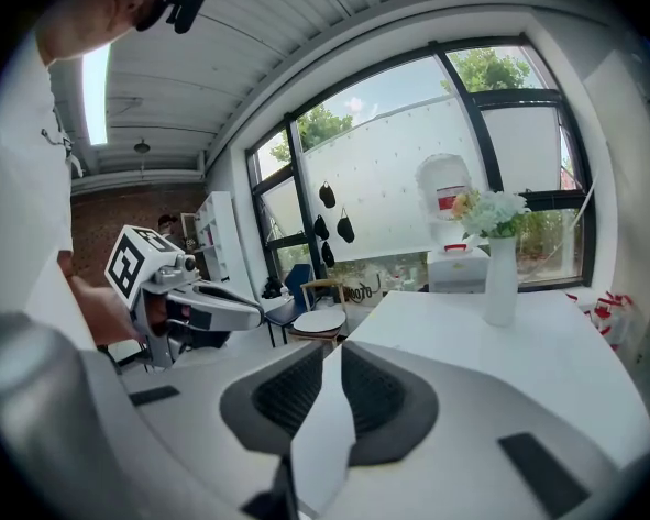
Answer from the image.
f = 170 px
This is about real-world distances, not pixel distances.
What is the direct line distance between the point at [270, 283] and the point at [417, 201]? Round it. 2.0 m
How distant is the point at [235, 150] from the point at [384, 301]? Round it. 2.7 m
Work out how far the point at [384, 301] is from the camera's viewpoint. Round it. 0.6 m
